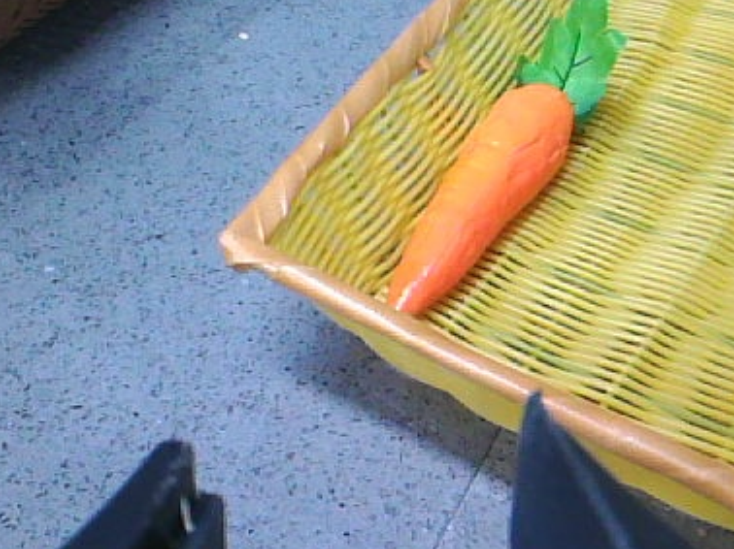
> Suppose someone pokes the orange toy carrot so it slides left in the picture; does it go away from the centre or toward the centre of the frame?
Toward the centre.
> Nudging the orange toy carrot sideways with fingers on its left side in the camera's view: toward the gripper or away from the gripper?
Away from the gripper.
